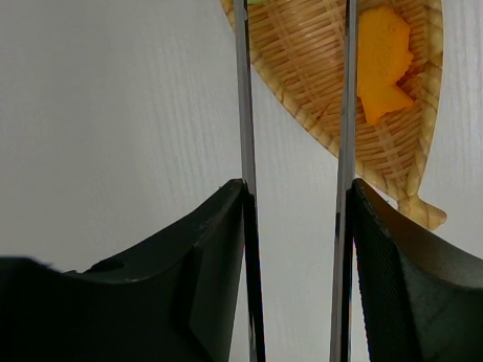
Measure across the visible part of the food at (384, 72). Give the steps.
True size ≈ 5.7 cm
Endpoints: (383, 7), (385, 113)
Size in pixels = √((385 − 383)² + (113 − 7)²) = 106 px
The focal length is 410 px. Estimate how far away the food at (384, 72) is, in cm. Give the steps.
Distance = focal length × true size / size in pixels = 410 × 5.7 / 106 = 22.0 cm
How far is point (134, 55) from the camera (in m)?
0.26
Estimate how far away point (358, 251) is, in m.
0.13
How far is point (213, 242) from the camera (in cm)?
9.7
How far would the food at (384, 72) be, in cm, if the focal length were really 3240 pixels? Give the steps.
Distance = focal length × true size / size in pixels = 3240 × 5.7 / 106 = 174.2 cm
